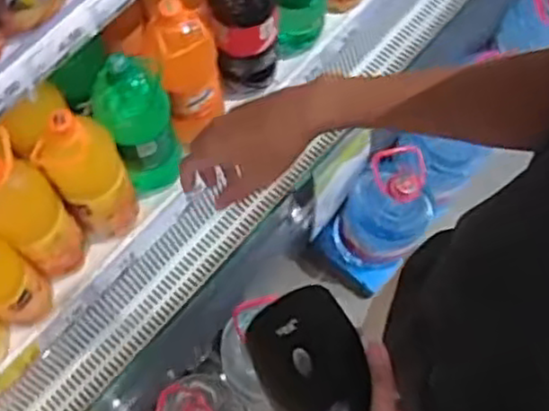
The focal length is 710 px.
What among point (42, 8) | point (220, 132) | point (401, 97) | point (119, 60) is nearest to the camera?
point (401, 97)

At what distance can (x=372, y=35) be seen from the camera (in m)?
1.323

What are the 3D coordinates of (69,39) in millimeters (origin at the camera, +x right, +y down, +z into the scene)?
(-237, -191, 812)

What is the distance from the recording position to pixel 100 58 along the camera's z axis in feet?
3.330

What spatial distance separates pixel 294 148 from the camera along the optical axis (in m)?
0.584

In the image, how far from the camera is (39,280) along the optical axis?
1.008 metres

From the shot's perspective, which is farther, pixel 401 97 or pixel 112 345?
pixel 112 345

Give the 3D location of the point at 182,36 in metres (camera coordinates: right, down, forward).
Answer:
(-0.124, -0.229, 0.956)

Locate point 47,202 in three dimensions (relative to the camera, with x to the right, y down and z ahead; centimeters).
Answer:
(-30.3, -0.4, 94.1)

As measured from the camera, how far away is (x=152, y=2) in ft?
3.300

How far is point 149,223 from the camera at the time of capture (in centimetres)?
114.4

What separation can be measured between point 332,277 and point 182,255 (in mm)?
435

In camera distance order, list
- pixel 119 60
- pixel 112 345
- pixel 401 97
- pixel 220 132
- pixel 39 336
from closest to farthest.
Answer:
pixel 401 97, pixel 220 132, pixel 119 60, pixel 39 336, pixel 112 345

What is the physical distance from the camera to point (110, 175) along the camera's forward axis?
0.966 meters

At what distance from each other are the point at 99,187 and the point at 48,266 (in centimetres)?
14.9

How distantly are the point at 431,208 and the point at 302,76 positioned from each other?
34.1cm

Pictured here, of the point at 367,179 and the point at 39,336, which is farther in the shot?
the point at 367,179

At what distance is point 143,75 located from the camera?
0.902 metres

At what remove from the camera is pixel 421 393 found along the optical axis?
531mm

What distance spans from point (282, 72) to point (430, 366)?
2.669ft

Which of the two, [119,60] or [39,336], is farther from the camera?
[39,336]

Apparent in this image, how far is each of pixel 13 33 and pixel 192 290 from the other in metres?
0.578

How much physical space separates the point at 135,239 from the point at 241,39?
35.6 cm
